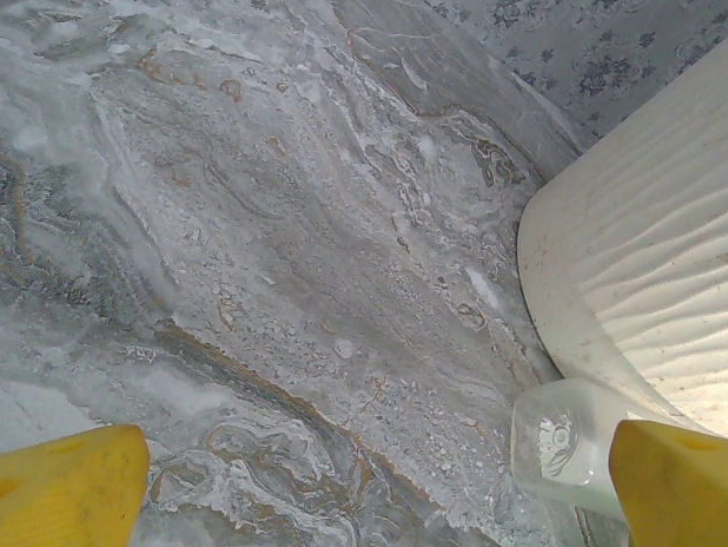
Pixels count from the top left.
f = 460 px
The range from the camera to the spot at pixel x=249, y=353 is 219 mm.
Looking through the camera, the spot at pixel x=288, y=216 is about 259 mm away.
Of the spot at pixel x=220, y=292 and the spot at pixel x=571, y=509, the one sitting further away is the spot at pixel x=571, y=509.
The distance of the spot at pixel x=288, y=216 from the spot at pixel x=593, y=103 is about 395 mm.
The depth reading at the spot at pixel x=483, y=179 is 355 mm.
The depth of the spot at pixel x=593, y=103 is 486 mm.
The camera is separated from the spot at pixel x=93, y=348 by 190 mm.
